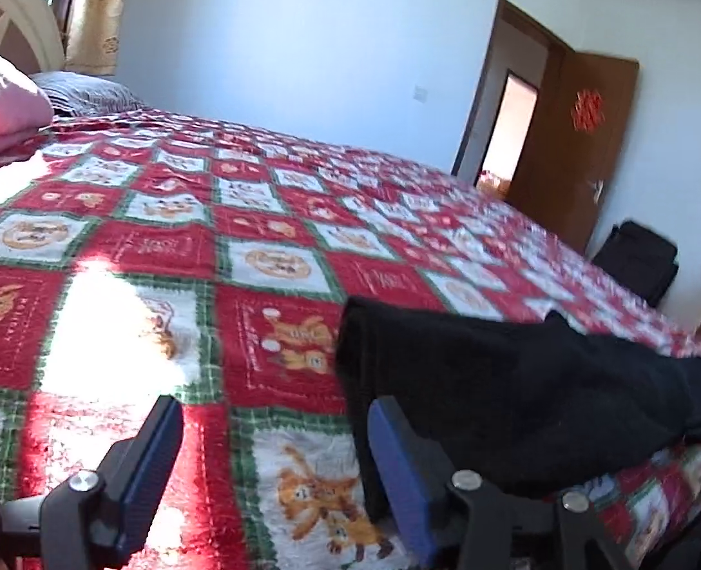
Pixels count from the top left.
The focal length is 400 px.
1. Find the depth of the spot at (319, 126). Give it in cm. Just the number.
239.2
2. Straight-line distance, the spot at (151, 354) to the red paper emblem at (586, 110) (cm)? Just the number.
334.6
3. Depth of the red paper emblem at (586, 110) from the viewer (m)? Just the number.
2.468
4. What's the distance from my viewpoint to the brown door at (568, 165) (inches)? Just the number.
105.6
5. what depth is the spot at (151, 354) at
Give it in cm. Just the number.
17.7
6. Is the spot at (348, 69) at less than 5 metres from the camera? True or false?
True.
